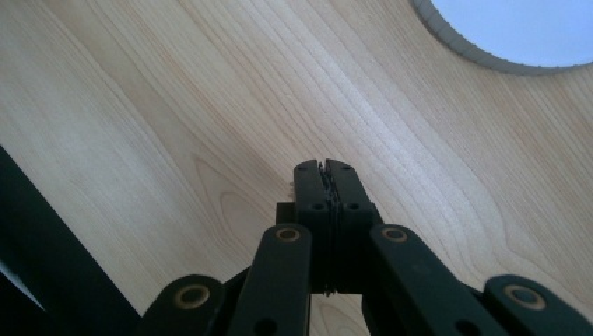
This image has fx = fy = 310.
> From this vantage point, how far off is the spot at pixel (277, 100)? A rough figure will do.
Around 20 centimetres
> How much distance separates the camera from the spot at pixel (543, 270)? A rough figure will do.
Around 20 centimetres
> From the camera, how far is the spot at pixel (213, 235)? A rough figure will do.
Around 20 centimetres
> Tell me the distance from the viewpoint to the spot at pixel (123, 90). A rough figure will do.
Around 20 centimetres
